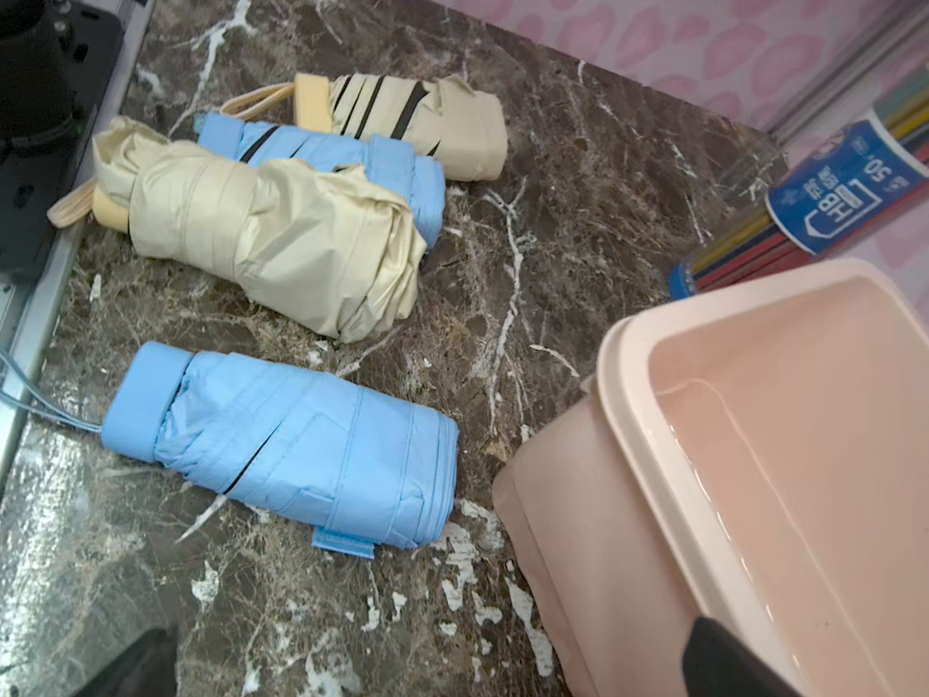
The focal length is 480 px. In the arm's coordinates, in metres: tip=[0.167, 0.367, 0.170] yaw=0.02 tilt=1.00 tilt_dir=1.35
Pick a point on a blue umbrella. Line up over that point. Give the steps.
Blue umbrella: pixel (293, 451)
Going straight down, the gripper lands at: (302, 659)
Offset right in the image ~ -0.020 m
Offset up in the image ~ 0.079 m
Image right, in the arm's axes = (cos(yaw), sin(yaw)) = (cos(0.02), sin(0.02)) = (1.000, 0.020)
Image up, in the arm's axes = (-sin(yaw), cos(yaw)) = (-0.020, 1.000)
Move = offset right * image right + offset up * image up = -0.020 * (1.000, 0.020) + 0.079 * (-0.020, 1.000) = (-0.022, 0.079) m
Goal = tip + move = (0.167, 0.367) + (-0.022, 0.079) = (0.145, 0.446) m
Distance to move = sqrt((-0.022)**2 + 0.079**2) = 0.082 m
Lined up already (within 0.02 m)? 0.082 >= 0.02, so no
